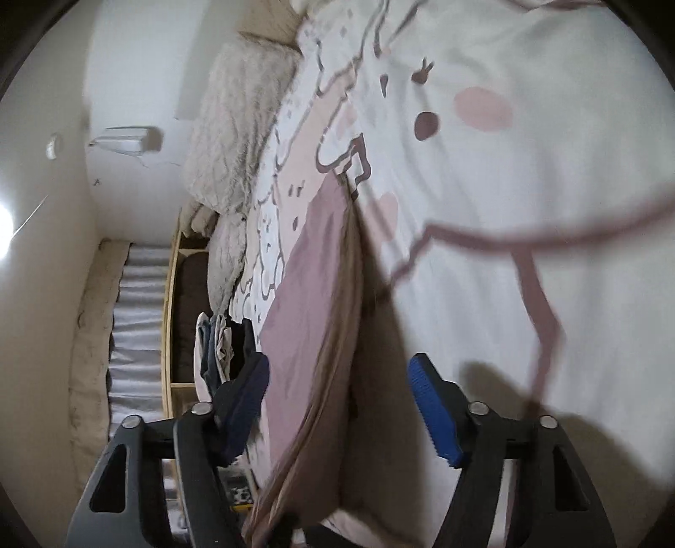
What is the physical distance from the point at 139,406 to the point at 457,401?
1.402m

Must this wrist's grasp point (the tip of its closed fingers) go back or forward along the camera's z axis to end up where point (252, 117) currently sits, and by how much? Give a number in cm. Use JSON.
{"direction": "forward", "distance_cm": 51.5}

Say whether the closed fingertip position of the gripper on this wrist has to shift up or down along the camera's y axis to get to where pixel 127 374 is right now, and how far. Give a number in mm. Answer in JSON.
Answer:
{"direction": "down", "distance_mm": 397}

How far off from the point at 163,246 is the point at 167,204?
0.343 meters

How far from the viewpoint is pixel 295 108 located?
36.3cm

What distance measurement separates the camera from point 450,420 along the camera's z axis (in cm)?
6.8

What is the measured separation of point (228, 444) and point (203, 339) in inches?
25.68

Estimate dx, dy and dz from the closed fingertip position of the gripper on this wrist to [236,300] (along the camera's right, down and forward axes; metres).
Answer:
(-0.361, 0.004, 0.736)

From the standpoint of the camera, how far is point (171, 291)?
3.345ft

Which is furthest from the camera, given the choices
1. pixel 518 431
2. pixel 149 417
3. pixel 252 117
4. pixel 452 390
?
pixel 149 417

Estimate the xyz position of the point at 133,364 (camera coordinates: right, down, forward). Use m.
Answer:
(-1.052, 0.387, 0.984)

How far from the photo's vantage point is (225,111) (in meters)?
0.652

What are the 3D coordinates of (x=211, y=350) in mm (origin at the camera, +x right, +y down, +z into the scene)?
(-325, 157, 596)

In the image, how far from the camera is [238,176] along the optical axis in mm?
808

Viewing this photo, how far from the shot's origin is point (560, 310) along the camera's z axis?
65 millimetres

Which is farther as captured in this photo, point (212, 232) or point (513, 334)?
point (212, 232)

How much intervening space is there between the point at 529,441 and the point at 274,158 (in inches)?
22.04

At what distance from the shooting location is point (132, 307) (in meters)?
1.140

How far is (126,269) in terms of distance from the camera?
4.023ft

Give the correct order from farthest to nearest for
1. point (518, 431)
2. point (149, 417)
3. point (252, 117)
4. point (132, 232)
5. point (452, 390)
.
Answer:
point (132, 232) > point (149, 417) > point (252, 117) > point (452, 390) > point (518, 431)

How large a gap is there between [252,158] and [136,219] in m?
1.072

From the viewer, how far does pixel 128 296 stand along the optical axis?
115.2 centimetres

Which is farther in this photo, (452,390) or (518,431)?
(452,390)

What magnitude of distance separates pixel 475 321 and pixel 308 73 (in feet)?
1.458

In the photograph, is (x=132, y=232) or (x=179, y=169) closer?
(x=179, y=169)

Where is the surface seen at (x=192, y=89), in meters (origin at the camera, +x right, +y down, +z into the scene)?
(-0.667, -0.907, 0.780)

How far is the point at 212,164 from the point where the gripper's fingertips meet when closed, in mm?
949
